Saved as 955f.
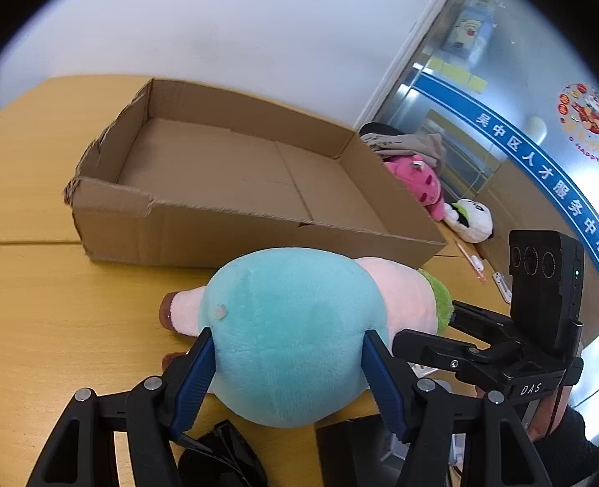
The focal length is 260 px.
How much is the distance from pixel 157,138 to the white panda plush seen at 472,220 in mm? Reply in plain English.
~741 mm
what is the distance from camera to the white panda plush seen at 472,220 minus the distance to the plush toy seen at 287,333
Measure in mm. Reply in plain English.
Close to 486 mm.
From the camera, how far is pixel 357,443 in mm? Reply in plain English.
Approximately 122 mm.
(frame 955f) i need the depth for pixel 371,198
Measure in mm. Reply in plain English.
Roughly 442 mm from the viewpoint.
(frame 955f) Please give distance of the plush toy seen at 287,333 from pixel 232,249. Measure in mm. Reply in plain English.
It's about 114 mm.
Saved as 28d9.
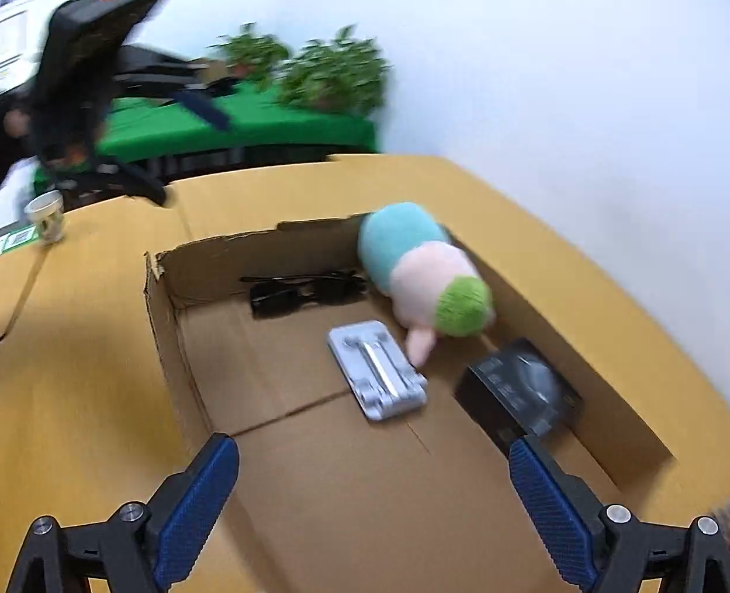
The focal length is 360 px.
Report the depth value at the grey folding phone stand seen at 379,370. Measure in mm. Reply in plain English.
Somewhere near 313 mm.
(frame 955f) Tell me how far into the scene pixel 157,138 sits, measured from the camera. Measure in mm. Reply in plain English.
It's roughly 320 mm from the lens.
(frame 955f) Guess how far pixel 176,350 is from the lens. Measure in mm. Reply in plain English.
159 mm.
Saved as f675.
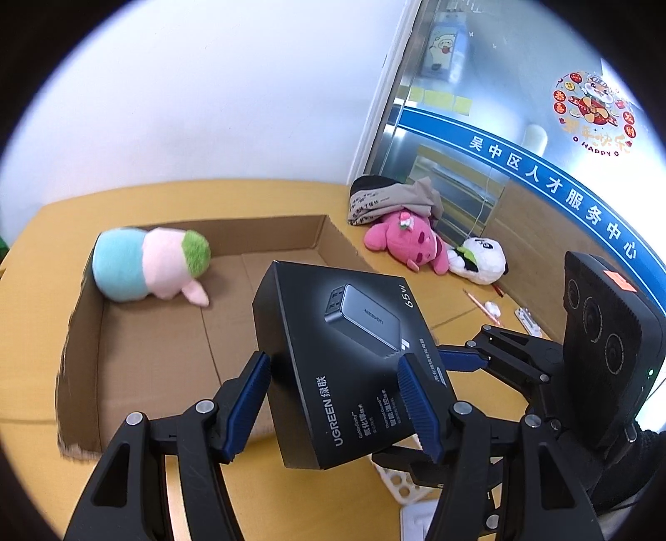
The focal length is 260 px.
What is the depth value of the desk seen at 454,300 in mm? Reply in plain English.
I'd estimate 532 mm.
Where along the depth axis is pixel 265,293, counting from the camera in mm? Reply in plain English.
That's 123 mm.
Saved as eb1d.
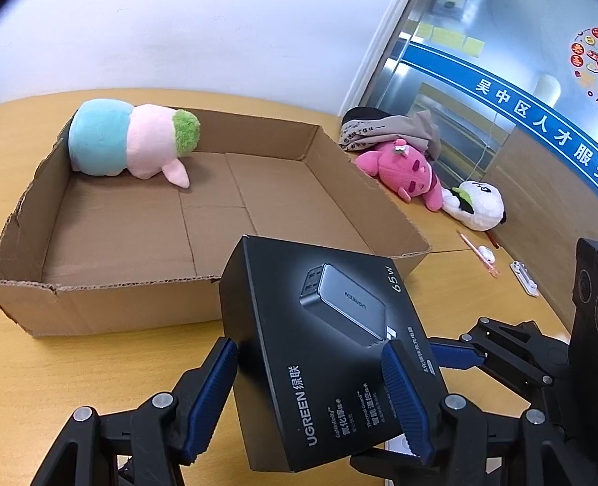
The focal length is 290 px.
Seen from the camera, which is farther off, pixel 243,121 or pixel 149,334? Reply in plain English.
That's pixel 243,121.
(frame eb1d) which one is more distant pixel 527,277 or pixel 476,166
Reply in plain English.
pixel 476,166
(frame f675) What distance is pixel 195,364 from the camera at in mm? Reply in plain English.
Maybe 261 mm.
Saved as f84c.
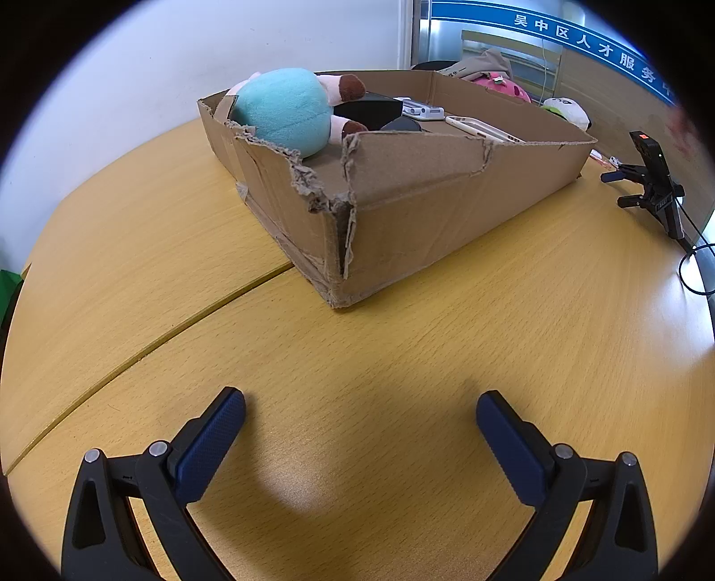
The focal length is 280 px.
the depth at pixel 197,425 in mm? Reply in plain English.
Roughly 75 mm from the viewpoint.
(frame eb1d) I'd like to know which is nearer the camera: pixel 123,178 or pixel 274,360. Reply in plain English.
I'd say pixel 274,360.
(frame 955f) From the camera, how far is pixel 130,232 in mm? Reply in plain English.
Approximately 153 mm.
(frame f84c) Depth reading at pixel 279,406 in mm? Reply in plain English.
Depth: 112 mm.
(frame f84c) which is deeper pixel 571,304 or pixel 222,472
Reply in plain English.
The farther one is pixel 571,304.
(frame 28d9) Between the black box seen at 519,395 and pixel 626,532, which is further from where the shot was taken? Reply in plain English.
It's the black box seen at 519,395.
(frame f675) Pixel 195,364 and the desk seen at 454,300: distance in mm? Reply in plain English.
That's roughly 519 mm.
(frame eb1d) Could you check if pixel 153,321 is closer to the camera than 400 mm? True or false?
true
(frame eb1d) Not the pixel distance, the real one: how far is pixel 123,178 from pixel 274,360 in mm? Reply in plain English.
approx 352 mm
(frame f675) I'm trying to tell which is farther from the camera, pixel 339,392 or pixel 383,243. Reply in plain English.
My answer is pixel 383,243.
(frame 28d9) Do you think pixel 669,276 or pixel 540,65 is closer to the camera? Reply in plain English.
Should be pixel 669,276.
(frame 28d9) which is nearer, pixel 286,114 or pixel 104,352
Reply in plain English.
The nearer one is pixel 104,352.
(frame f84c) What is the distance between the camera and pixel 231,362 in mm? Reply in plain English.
It's roughly 124 mm from the lens.
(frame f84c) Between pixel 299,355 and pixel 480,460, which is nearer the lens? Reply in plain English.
Pixel 480,460, it seems.
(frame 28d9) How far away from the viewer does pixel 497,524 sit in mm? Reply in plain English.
It's about 238 mm away.
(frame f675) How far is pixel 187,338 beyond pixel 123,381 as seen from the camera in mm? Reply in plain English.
80 mm farther.
